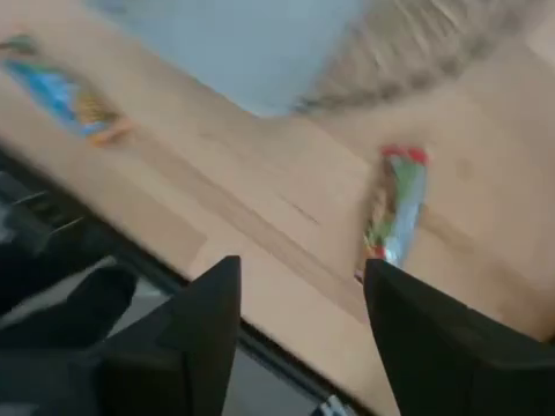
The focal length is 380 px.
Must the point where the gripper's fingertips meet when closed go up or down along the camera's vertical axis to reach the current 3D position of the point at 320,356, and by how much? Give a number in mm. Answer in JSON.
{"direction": "down", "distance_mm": 129}

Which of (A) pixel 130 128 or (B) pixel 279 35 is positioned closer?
(B) pixel 279 35

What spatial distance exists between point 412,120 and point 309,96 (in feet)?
0.28

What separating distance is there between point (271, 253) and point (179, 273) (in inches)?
3.71

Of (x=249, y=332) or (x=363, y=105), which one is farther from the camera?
(x=249, y=332)

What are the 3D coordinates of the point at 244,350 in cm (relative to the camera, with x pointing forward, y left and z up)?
(37.8, 3.4, -14.5)

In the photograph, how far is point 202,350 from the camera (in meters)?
0.06

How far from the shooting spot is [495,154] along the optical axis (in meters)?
0.30

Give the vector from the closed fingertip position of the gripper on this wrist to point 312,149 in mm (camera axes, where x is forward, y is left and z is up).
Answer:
(211, -21, 68)

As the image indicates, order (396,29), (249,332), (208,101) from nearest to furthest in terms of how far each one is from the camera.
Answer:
(396,29)
(208,101)
(249,332)

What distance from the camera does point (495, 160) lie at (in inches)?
12.02

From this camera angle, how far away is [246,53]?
0.993 ft

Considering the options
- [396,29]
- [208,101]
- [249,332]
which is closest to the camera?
[396,29]

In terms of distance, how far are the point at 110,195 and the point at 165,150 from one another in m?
0.07

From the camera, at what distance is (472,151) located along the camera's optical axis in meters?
0.31

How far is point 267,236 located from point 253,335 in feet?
0.35

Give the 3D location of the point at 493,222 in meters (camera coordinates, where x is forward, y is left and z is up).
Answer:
(0.318, -0.182, -0.012)

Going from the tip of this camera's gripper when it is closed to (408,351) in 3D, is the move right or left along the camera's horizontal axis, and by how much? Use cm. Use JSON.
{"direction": "right", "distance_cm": 1.9}

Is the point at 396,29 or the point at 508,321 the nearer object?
the point at 396,29

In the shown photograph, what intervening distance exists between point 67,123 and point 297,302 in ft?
0.89

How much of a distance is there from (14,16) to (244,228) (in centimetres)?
27.8

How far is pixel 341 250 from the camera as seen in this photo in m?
0.34

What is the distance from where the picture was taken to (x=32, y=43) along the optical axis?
328 mm

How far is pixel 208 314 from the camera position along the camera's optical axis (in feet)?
0.22

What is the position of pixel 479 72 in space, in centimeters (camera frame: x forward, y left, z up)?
(29.1, -15.6, 10.5)

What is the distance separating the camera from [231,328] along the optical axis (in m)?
0.09

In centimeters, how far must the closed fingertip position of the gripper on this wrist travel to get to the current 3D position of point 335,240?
23.3
